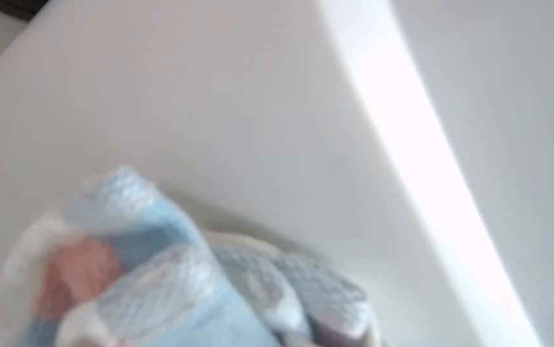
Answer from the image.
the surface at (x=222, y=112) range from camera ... 2.6 inches.
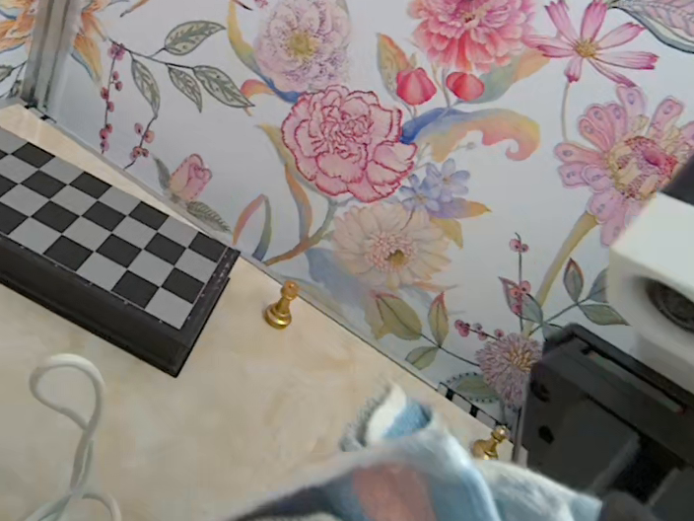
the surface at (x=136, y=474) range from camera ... 20.6 inches.
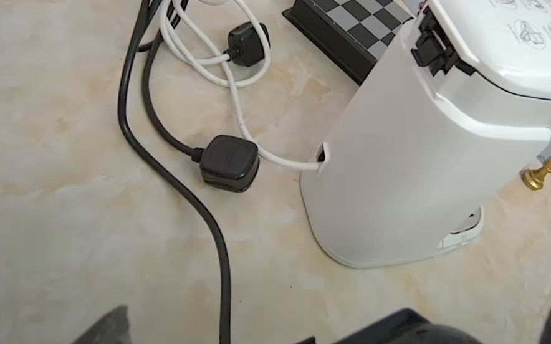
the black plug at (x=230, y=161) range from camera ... 14.2 inches.
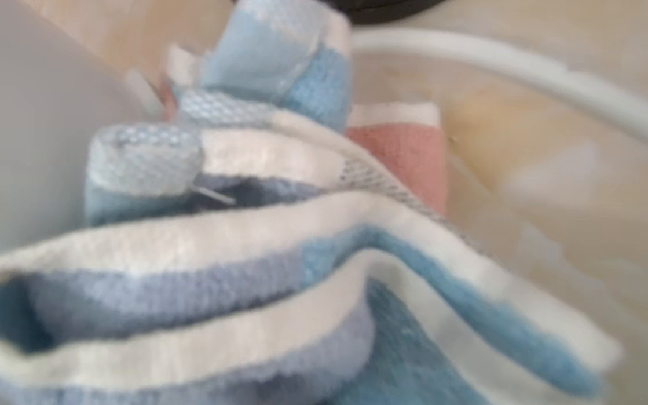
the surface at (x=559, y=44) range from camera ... 5.2 inches.
